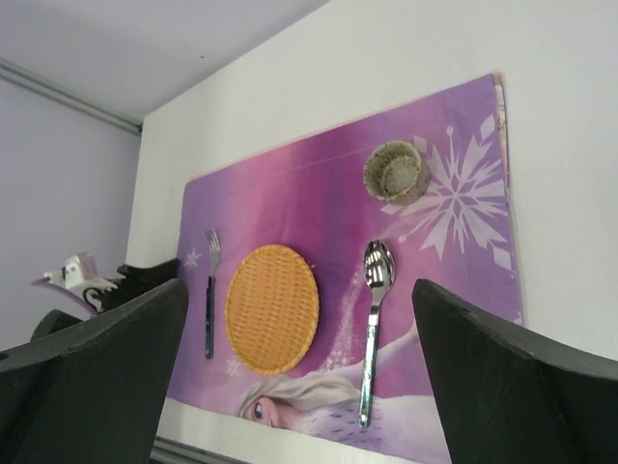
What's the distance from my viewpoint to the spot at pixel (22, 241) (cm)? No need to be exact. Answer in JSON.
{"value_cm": 77}
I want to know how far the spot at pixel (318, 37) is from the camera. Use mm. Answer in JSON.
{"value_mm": 611}
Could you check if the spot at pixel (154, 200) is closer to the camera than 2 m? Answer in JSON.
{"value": true}
